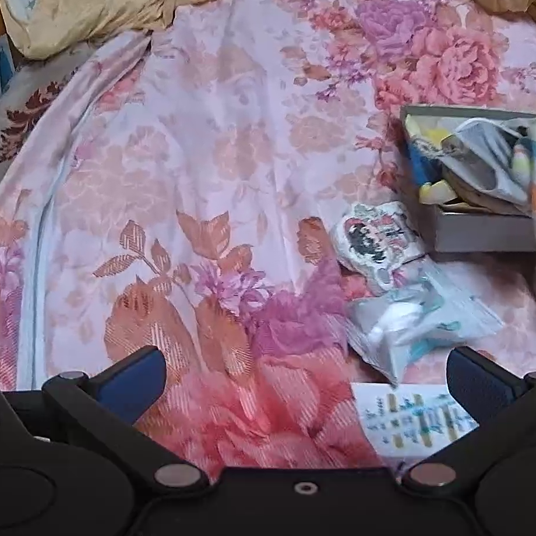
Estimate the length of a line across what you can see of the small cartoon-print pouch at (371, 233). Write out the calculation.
Actual size: about 5.9 cm
Opposite edges: (348, 211), (404, 264)
Size in the image = sqrt((404 - 348)^2 + (264 - 211)^2) = 77 px
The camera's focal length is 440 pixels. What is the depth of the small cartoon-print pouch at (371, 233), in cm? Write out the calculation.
Depth = focal length * actual size / size in the image = 440 * 5.9 / 77 = 33.7 cm
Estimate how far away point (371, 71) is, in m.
0.521
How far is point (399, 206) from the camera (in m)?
0.371
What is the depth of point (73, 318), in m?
0.195
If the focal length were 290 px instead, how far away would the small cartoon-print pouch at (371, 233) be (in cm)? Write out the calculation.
Depth = focal length * actual size / size in the image = 290 * 5.9 / 77 = 22.2 cm
